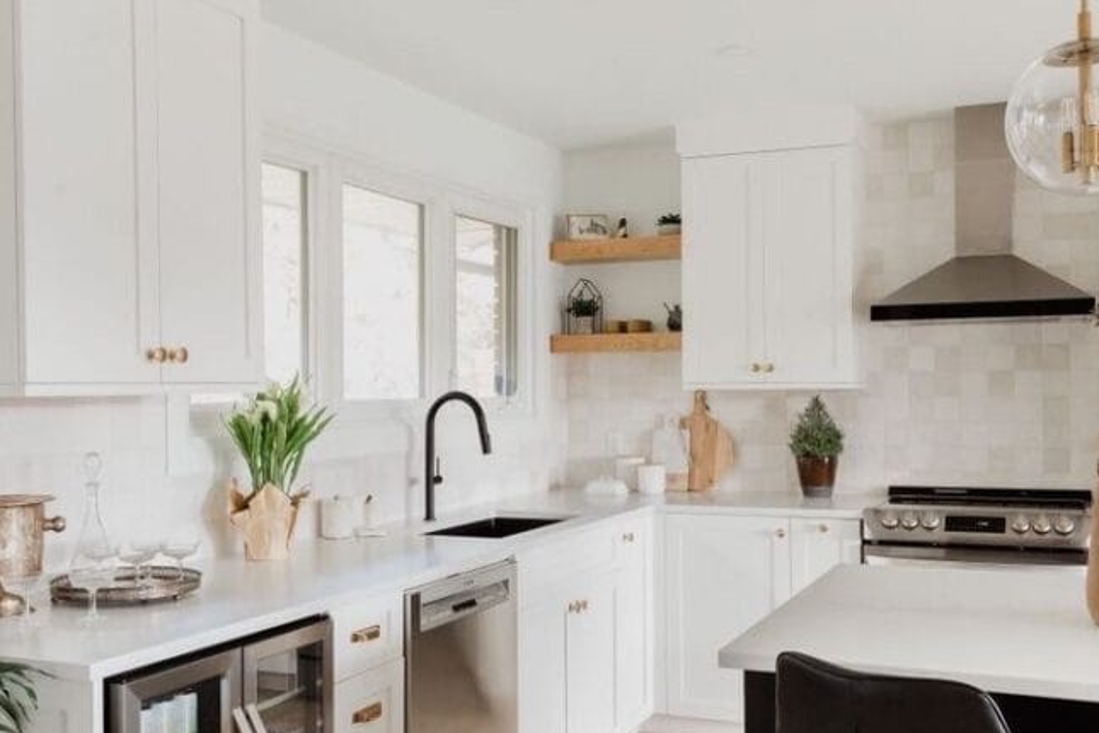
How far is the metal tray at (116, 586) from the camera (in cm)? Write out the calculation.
Endpoints: (49, 589), (201, 582)
Physical span ≈ 33.1 cm
Span in pixels = √((201 - 49)² + (589 - 582)²) = 152 px
Focal length ≈ 1170 px
Depth = focal length · physical span / span in pixels = 1170 · 33.1 / 152 = 254.8 cm
